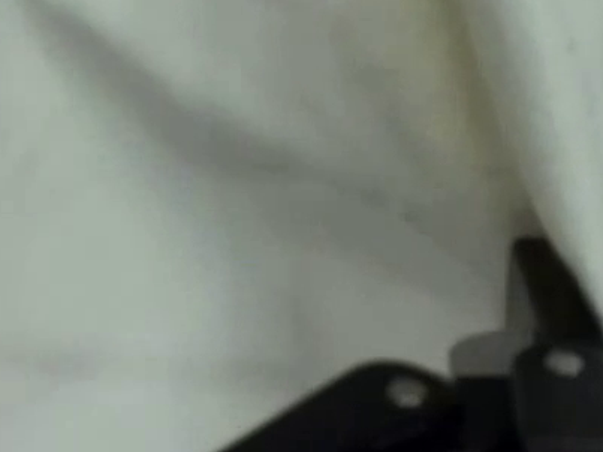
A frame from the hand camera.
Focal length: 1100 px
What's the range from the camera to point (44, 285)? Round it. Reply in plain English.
In camera coordinates, point (44, 285) has a depth of 0.26 m.
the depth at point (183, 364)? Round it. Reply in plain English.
The depth of point (183, 364) is 0.26 m.
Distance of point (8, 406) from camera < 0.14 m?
no
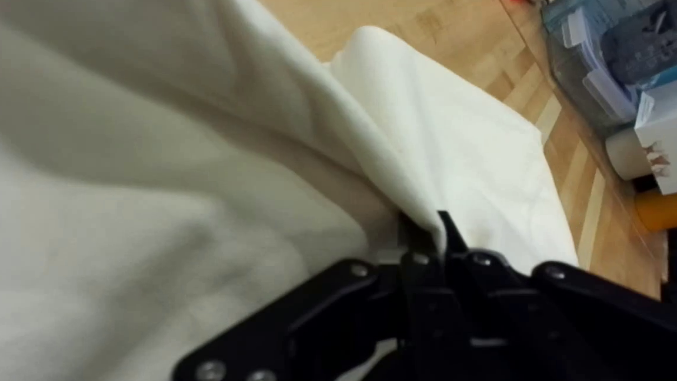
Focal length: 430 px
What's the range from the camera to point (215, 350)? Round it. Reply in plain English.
In camera coordinates, point (215, 350) has a depth of 0.09 m.
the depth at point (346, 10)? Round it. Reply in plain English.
The depth of point (346, 10) is 0.35 m.
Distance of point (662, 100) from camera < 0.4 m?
no
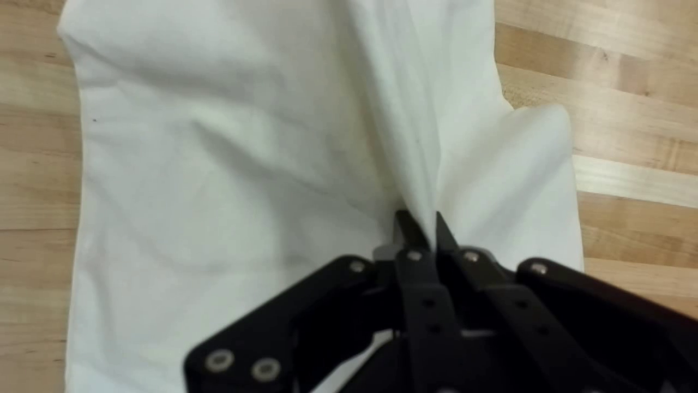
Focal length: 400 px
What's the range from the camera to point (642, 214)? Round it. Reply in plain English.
In camera coordinates, point (642, 214) has a depth of 0.33 m.
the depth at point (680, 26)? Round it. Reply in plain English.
The depth of point (680, 26) is 0.30 m.
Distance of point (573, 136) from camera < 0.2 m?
no
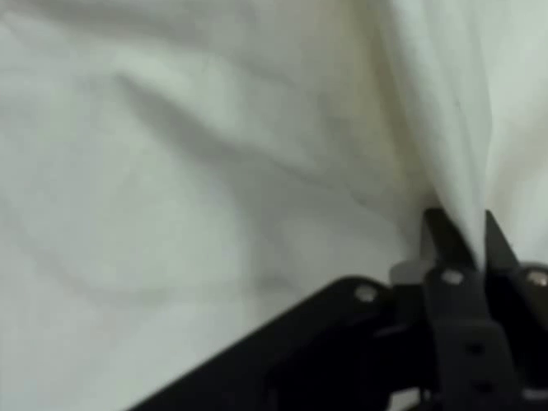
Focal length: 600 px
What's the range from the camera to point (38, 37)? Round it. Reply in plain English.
In camera coordinates, point (38, 37) has a depth of 0.24 m.
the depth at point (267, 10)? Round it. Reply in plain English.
The depth of point (267, 10) is 0.22 m.
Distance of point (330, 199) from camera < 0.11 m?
no
